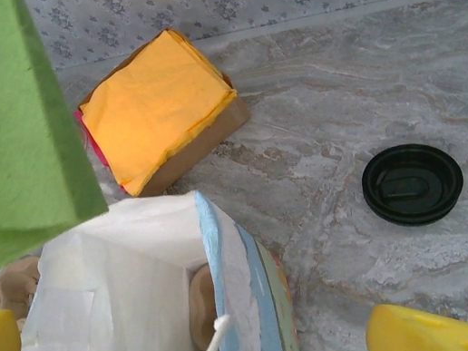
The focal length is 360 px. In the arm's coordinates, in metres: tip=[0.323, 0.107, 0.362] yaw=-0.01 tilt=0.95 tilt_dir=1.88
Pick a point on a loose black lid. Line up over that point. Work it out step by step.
Loose black lid: at (412, 183)
Where the gripper would land: (321, 345)
Offset right in the image ~ 0.122 m
Offset up in the image ~ 0.157 m
Image right, in the arm's axes = (cos(yaw), sin(yaw)) = (cos(-0.01), sin(-0.01)) = (1.000, -0.010)
Image up, in the arm's axes = (-sin(yaw), cos(yaw)) = (0.010, 1.000)
Move = offset right * image right + offset up * image up = 0.122 * (1.000, -0.010) + 0.157 * (0.010, 1.000) = (0.124, 0.156) m
Target = tip + move = (0.323, 0.107) + (0.124, 0.156) = (0.447, 0.263) m
Distance to move = sqrt(0.124**2 + 0.156**2) = 0.199 m
Lined up to begin with (within 0.02 m)? 0.199 >= 0.02, so no
